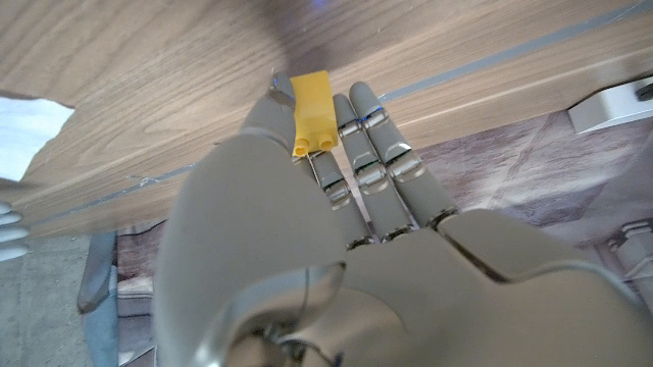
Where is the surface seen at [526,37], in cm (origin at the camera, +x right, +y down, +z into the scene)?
(17.7, -12.1, 19.5)

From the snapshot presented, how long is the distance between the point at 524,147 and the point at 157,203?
0.764 metres

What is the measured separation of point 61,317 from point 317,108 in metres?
1.034

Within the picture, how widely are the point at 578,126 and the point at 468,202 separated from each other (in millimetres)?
209

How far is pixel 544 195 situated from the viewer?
1.278 feet

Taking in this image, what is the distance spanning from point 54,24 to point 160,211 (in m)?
0.599

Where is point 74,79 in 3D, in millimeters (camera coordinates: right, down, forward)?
(-163, -67, 150)

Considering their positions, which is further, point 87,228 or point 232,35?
point 87,228

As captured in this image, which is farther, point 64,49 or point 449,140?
point 449,140

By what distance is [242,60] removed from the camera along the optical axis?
0.533ft

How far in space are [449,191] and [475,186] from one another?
4.6 cm

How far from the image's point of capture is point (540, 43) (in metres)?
0.206

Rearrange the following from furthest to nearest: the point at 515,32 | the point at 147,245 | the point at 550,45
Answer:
the point at 147,245, the point at 550,45, the point at 515,32

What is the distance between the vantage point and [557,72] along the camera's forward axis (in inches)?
10.60

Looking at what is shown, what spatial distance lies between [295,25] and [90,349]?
1062 mm

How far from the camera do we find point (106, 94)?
169 mm

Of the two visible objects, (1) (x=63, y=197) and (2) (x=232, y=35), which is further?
(1) (x=63, y=197)

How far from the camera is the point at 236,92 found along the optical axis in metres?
0.194

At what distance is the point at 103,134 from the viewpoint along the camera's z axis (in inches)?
8.58

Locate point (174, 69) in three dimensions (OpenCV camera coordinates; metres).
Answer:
(-0.103, -0.077, 0.159)

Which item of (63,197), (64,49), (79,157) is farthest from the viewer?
(63,197)

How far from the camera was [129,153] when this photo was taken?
264 millimetres

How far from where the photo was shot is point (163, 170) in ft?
1.106
